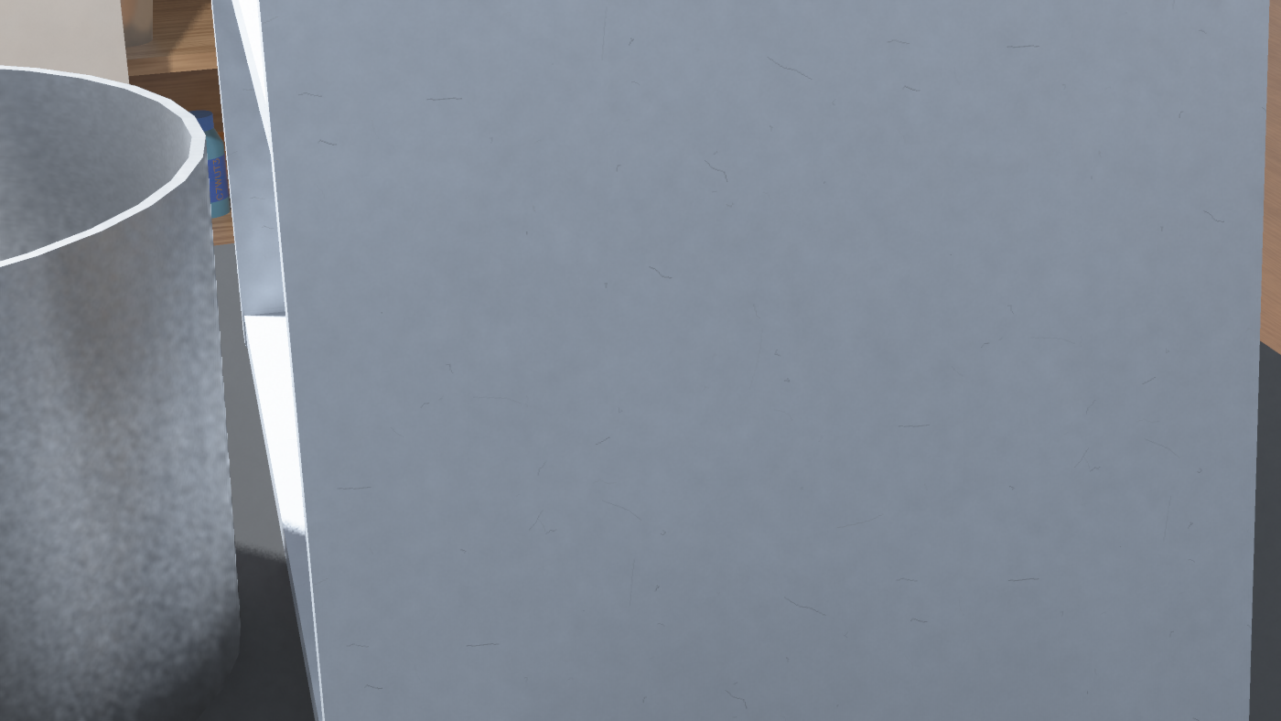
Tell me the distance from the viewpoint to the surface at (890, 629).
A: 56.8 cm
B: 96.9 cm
A
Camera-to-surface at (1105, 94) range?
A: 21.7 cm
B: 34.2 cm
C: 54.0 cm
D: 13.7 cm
C
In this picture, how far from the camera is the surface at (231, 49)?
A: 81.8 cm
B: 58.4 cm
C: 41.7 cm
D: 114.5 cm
A
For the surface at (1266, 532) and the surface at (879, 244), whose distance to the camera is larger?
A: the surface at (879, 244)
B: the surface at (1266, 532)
B
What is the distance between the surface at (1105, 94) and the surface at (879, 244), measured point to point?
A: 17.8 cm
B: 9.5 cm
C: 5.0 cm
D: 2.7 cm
C
